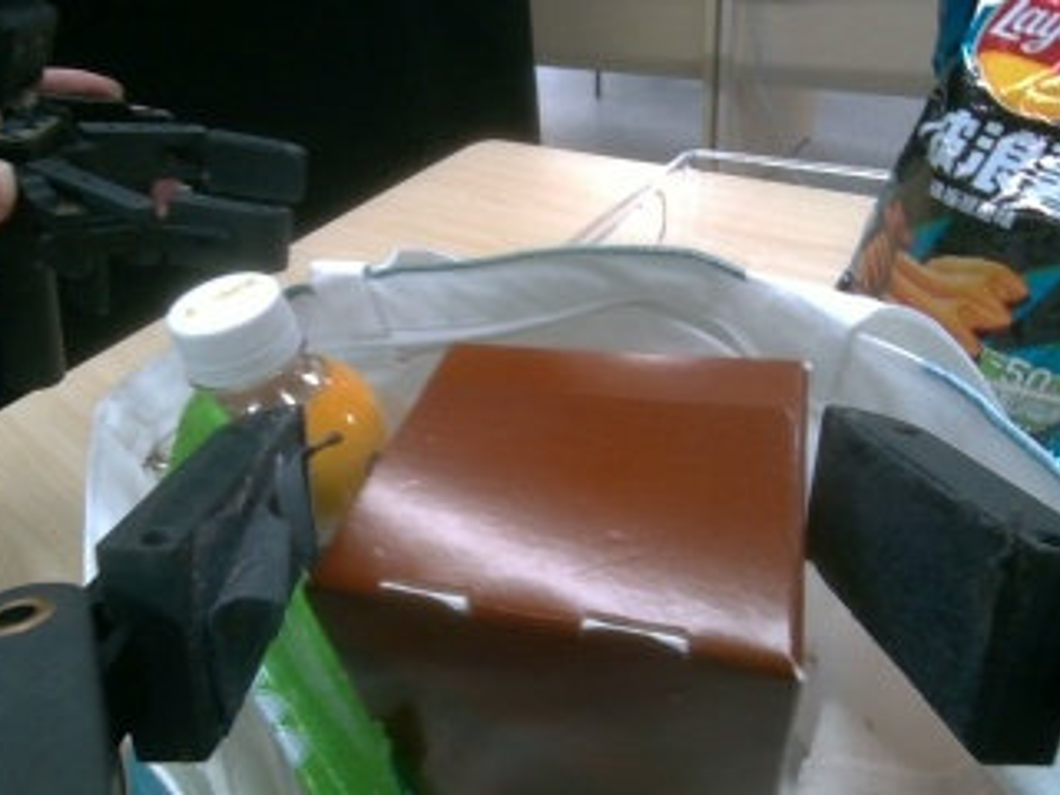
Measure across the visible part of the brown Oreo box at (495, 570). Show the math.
Physical span ≈ 5.3 cm
Edges: (320, 565), (800, 579)
Span in pixels = √((800 - 320)² + (579 - 565)²) = 480 px
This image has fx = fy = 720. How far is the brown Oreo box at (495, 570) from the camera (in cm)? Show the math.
Distance from the camera = focal length × physical span / span in pixels = 720 × 5.3 / 480 = 8.0 cm
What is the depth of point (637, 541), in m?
0.081
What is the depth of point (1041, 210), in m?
0.254
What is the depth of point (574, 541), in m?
0.082
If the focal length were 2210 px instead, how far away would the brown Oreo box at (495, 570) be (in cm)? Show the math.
Distance from the camera = focal length × physical span / span in pixels = 2210 × 5.3 / 480 = 24.4 cm
